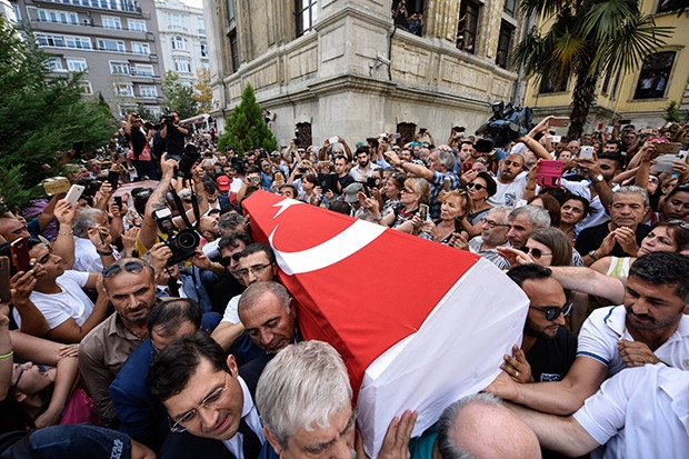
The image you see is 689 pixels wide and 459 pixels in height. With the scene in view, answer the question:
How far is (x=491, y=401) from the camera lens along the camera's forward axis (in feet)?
3.55

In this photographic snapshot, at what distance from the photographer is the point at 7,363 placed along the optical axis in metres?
1.37

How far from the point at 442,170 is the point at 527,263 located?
2.45 m

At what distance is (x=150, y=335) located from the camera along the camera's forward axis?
1.56 m

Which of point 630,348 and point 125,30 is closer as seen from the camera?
point 630,348

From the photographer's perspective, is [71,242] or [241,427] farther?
[71,242]

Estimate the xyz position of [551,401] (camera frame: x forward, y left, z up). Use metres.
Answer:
(1.20, -0.85, -0.70)

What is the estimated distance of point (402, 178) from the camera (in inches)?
159

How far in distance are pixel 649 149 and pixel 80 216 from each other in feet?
19.4

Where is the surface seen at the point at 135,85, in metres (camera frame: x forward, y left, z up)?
(37.62, 26.82, 18.49)

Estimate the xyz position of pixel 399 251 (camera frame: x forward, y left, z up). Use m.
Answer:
(1.43, -0.27, -0.11)

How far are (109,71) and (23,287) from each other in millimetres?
46667

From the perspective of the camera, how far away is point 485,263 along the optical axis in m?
1.14

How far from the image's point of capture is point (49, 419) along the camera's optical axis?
5.06ft

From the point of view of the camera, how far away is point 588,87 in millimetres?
6734

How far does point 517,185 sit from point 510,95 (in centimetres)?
1384

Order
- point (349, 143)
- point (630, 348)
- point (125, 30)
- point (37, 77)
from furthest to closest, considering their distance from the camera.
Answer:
point (125, 30)
point (349, 143)
point (37, 77)
point (630, 348)

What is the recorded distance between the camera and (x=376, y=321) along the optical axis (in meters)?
1.11

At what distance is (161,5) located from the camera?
42.9m

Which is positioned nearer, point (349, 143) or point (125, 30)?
point (349, 143)

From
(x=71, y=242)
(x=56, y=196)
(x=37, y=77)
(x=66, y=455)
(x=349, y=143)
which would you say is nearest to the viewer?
(x=66, y=455)

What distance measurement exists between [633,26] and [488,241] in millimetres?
6488

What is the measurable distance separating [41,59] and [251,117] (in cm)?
657
